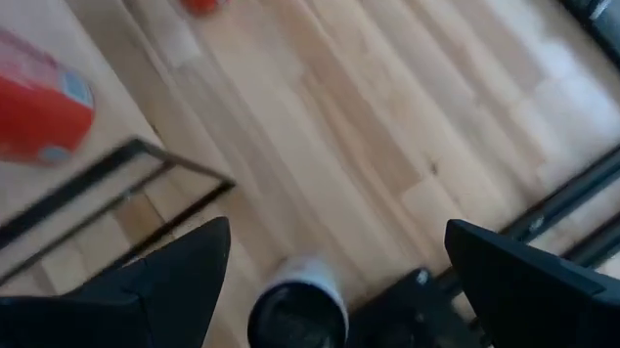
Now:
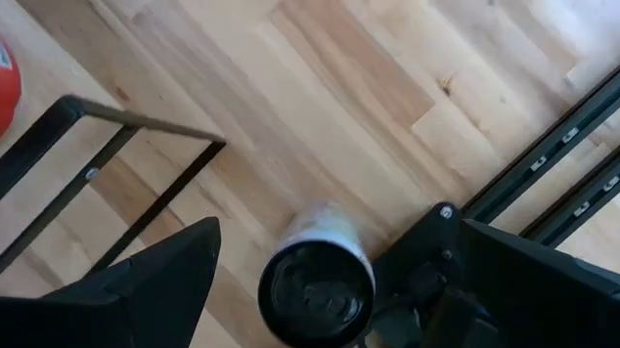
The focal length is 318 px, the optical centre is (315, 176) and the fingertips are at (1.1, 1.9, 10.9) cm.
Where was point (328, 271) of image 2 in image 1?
[309, 309]
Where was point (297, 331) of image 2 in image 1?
out of view
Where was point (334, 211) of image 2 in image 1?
[322, 260]
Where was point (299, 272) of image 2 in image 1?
[286, 307]
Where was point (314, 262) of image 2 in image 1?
[299, 300]
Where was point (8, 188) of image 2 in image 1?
[69, 199]
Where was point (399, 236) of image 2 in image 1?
[376, 294]
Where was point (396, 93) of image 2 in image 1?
[390, 164]
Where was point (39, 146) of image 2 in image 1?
[105, 171]
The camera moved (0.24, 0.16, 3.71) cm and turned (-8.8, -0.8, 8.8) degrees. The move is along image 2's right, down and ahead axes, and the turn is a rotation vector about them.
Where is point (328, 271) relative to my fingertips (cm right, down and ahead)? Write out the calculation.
Same point in image 1: (309, 309)
Lens distortion: small
With the camera's turn undone = (309, 309) rotated by (8.8, 0.8, -8.8) degrees = (329, 254)
Shift in y = 254 - 271 = -17 px
Pixels from centre = 254 - 176 = 78 px
Depth = (focal length * move down - pixels from centre * move ahead) / shift = (318 * 0.16 - 78 * 3.71) / (-17) = (50.88 - 289.38) / (-17) = -238.5 / (-17) = 14.0 cm
Right of the camera = (x - centre x) * depth / focal length = (328 - 315) * 14.0 / 318 = 0.6 cm
Down from the camera = (y - centre y) * depth / focal length = (271 - 176) * 14.0 / 318 = 4.2 cm
From the fingertips = (right, down, depth) - fingertips = (0.6, 4.2, 14.0) - (1.1, 1.9, 10.9) = (-0.5, 2.3, 3.1) cm
If I closed now, would that point be between the fingertips? no
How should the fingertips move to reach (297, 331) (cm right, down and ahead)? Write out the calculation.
Same point in image 1: out of view, so can't triangulate
Estimated depth ≈ 14.8 cm
Right of the camera = (x - centre x) * depth / focal length = (297 - 315) * 14.8 / 318 = -0.8 cm
Down from the camera = (y - centre y) * depth / focal length = (331 - 176) * 14.8 / 318 = 7.2 cm
From the fingertips = (right, down, depth) - fingertips = (-0.8, 7.2, 14.8) - (1.1, 1.9, 10.9) = (-1.9, 5.3, 3.9) cm
If I closed now, would that point be between the fingertips? no
